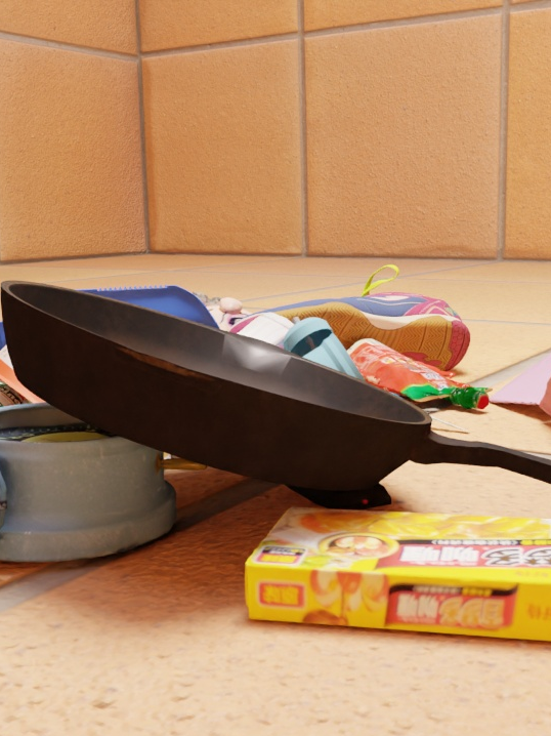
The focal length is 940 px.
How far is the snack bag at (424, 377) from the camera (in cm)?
80.2
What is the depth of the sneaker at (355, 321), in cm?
90.4
